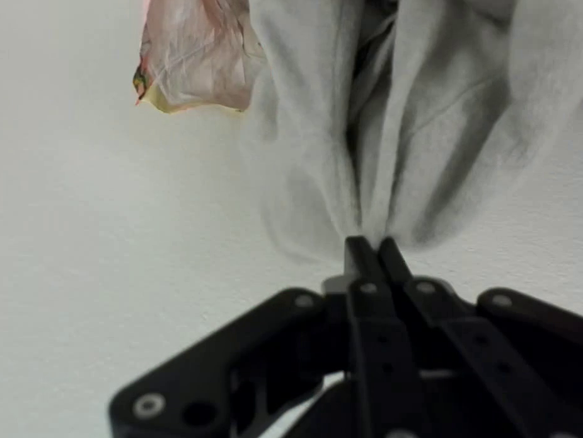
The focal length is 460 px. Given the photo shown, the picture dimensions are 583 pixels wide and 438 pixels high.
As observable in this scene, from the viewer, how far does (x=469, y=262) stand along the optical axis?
22.39 inches

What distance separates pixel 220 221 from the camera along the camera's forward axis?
57.7 centimetres

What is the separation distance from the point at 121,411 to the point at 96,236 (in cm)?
52.0

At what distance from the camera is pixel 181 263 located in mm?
551

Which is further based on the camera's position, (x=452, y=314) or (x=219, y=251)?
(x=219, y=251)

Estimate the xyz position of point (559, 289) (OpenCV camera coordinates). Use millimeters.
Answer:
(321, 84, 561)

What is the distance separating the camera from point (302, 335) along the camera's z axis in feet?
0.38

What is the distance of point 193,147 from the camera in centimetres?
62.1

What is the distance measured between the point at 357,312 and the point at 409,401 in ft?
0.13

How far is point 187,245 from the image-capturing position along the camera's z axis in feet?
1.84

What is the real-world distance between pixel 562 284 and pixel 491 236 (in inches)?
3.82

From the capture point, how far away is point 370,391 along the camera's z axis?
3.19 inches

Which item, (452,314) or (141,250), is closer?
(452,314)

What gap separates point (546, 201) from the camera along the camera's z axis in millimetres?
617

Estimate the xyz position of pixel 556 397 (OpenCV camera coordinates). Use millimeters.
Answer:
(45, 30, 79)

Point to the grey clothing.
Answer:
[305, 83]

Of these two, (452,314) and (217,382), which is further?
(452,314)

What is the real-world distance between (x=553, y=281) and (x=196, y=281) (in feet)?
1.41
